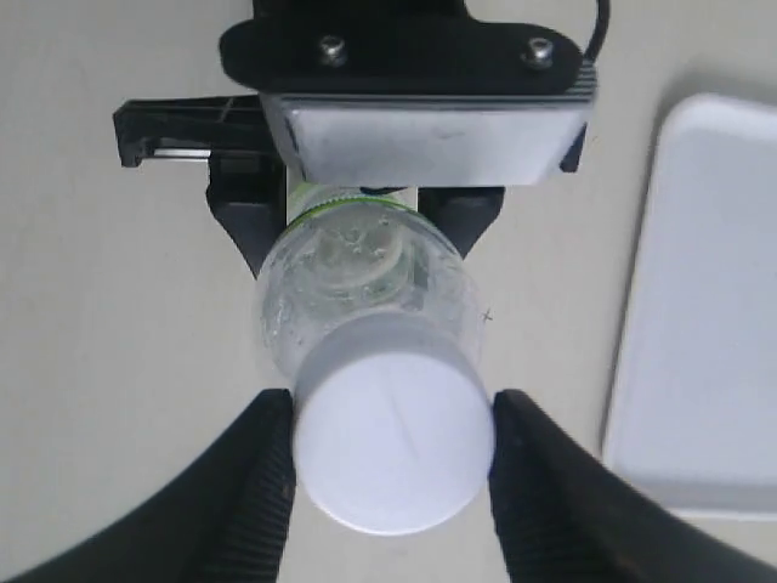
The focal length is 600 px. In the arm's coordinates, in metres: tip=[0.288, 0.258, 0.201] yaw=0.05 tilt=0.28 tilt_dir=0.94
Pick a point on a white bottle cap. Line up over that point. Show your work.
White bottle cap: pixel (391, 439)
Going straight down, the gripper lands at: (310, 272)
Error right in the picture ≈ -0.005 m (measured in the arm's xy plane; from this camera angle, the point appears right of the landing spot)
Error up in the picture ≈ 0.009 m (measured in the arm's xy plane; from this camera angle, the point appears below the landing spot)
Picture right, in the arm's axes = (cos(yaw), sin(yaw)) = (cos(0.05), sin(0.05)) = (0.999, 0.050)
Picture up, in the arm's axes = (-sin(yaw), cos(yaw)) = (-0.050, 0.999)
Move = error right * picture right + error up * picture up = -0.005 * (0.999, 0.050) + 0.009 * (-0.050, 0.999) = (-0.005, 0.009) m
New position = tip + move = (0.288, 0.258) + (-0.005, 0.009) = (0.283, 0.267) m
Distance to move = sqrt((-0.005)^2 + 0.009^2) = 0.010 m
Lined up before the move (within 0.02 m)? 0.010 < 0.02, so yes
